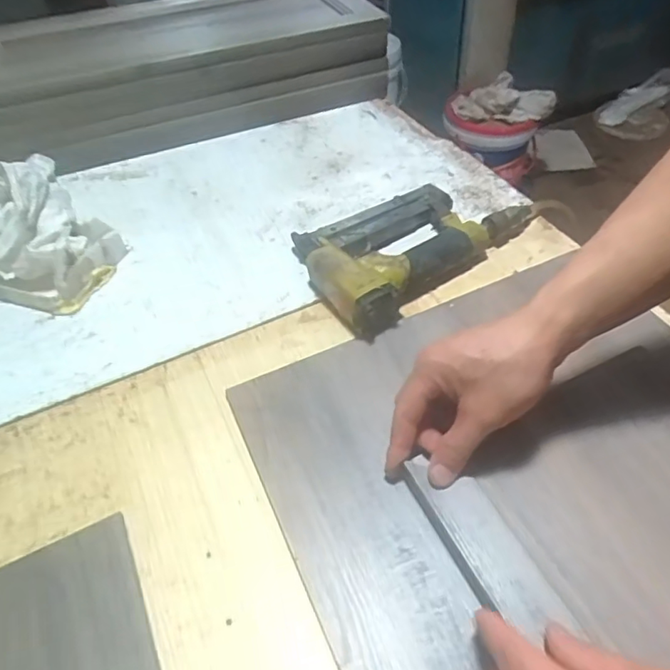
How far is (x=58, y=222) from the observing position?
0.59m

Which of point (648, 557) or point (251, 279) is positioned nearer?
point (648, 557)

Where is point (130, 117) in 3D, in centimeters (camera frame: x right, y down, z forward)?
(-26.1, -28.0, 72.3)

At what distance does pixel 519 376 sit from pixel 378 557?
0.15 metres

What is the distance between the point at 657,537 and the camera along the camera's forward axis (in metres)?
0.37

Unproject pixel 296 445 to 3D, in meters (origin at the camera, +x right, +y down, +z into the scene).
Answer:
(-0.029, 0.085, 0.445)

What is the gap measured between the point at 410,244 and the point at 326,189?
131mm

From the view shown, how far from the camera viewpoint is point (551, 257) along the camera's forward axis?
55.6 centimetres

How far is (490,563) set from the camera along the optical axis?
348mm

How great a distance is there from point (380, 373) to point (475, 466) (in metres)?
0.12

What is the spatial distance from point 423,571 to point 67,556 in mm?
229

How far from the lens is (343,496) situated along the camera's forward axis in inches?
16.12

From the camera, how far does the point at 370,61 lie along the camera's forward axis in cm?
78.7

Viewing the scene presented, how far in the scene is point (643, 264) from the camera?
0.33m

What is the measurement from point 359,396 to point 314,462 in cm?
6.6

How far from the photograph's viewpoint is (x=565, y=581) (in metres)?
0.34

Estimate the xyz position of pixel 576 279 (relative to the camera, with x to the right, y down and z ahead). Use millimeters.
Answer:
(152, -35, 346)

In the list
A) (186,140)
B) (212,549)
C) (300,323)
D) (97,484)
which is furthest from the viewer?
(186,140)

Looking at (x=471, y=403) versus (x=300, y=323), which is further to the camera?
(x=300, y=323)

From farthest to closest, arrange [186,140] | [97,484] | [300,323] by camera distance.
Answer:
1. [186,140]
2. [300,323]
3. [97,484]

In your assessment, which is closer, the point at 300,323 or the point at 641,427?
the point at 641,427

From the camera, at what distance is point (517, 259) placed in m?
0.57

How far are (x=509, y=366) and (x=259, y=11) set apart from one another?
28.26 inches
